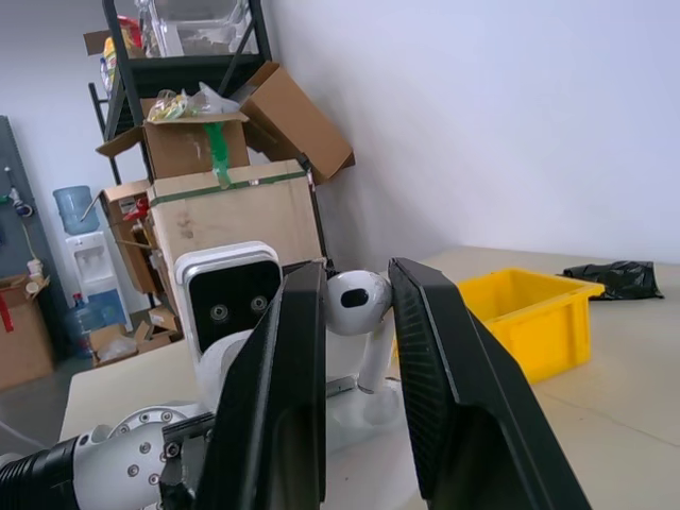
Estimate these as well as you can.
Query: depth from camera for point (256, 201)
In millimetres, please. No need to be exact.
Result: about 1042 millimeters
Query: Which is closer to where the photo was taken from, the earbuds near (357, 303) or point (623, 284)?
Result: the earbuds near (357, 303)
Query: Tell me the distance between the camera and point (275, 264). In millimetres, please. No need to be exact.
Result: about 192 millimeters
